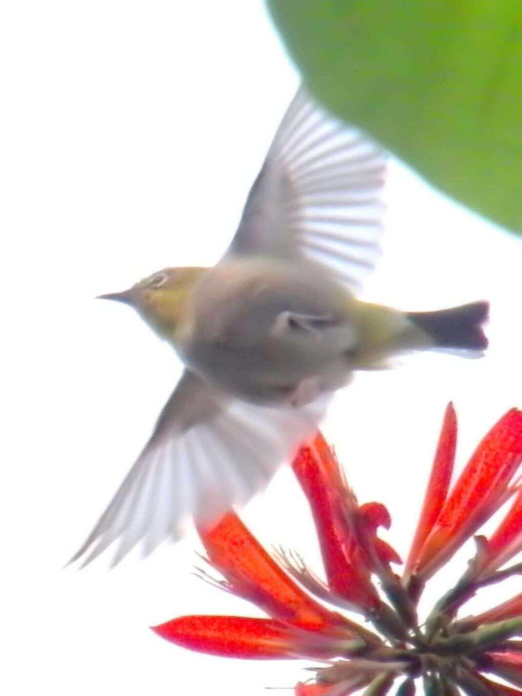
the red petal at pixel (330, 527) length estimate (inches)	1.8
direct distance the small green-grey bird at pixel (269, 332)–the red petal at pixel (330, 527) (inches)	2.3
